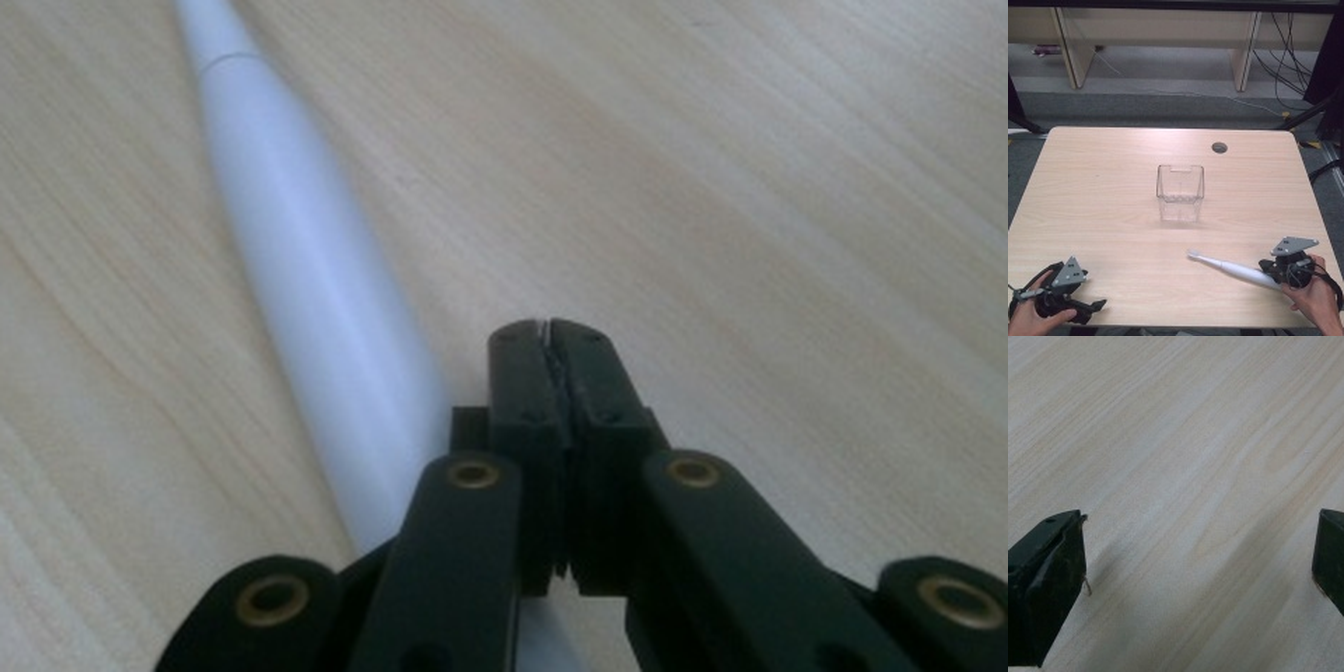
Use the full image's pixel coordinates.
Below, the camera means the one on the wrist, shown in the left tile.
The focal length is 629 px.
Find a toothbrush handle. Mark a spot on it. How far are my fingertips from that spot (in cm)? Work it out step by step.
Where the fingertips would meet: at (535, 365), depth ≈ 11.2 cm
Toothbrush handle: at (309, 272), depth ≈ 12.1 cm
Ahead = object depth - fingertip depth = 12.1 - 11.2 = 0.9 cm
Right of the fingertips ≈ -4.3 cm
Down from the fingertips ≈ -1.7 cm
Total distance = √(ahead² + right² + down²) = √(0.9² + (-4.3)² + (-1.7)²) = 4.7 cm
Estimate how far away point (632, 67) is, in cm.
15.8
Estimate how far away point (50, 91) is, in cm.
14.7
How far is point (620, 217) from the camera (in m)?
0.144
